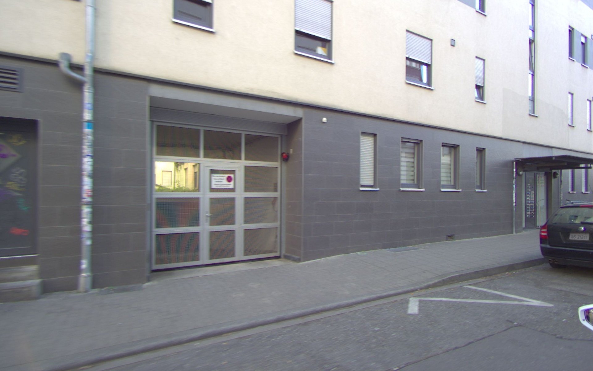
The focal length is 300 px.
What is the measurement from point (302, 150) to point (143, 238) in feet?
11.9

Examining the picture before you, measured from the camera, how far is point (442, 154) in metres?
9.68

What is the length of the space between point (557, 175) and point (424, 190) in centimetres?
846

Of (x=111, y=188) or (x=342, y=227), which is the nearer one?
(x=111, y=188)

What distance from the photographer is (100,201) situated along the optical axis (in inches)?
192

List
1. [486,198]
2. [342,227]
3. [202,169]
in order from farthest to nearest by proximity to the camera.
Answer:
1. [486,198]
2. [342,227]
3. [202,169]

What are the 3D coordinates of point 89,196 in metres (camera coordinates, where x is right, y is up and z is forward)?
(-3.31, -0.13, 4.81)

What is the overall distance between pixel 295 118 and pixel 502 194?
334 inches

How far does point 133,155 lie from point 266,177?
139 inches

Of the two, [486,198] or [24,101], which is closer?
[24,101]

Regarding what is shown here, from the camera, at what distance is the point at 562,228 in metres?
6.07

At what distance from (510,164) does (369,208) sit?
22.5 feet

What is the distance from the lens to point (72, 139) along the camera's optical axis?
4690 millimetres

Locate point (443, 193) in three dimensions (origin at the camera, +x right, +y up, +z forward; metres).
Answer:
(4.38, -0.17, 9.18)

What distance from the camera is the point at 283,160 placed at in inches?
287

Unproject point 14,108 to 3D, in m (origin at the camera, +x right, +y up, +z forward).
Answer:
(-4.08, 1.09, 4.35)

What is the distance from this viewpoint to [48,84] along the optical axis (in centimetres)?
455

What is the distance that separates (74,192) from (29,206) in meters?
0.67

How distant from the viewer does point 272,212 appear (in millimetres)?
7658

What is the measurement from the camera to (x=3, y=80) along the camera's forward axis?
4299 millimetres

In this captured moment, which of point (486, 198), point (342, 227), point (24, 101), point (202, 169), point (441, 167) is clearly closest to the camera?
point (24, 101)

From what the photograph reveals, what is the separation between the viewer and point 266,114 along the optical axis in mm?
6779

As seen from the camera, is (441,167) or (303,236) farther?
(441,167)
